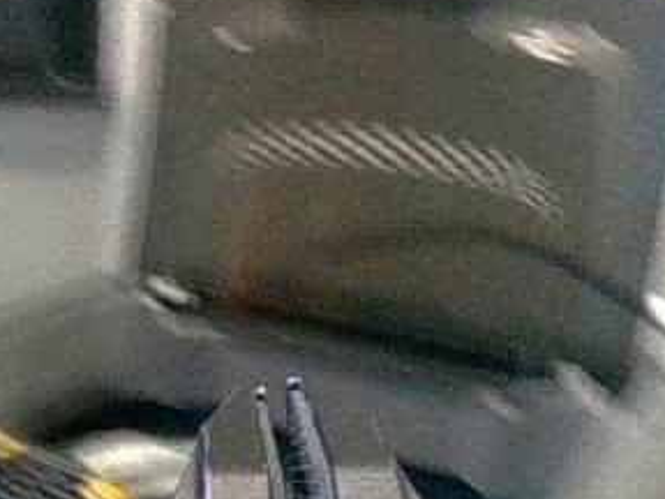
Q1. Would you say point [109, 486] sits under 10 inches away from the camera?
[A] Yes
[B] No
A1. B

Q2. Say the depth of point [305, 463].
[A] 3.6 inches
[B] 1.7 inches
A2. A

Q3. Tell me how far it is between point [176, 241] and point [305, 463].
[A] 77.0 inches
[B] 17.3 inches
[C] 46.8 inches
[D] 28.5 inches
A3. D

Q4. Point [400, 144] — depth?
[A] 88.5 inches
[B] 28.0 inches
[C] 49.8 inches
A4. B

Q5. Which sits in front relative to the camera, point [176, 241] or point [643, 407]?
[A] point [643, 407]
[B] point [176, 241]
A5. A

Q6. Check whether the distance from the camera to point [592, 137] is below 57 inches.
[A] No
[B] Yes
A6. B

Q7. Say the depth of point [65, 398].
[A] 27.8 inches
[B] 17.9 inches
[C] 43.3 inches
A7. A

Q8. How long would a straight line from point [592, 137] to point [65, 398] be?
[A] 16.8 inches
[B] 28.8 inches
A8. A

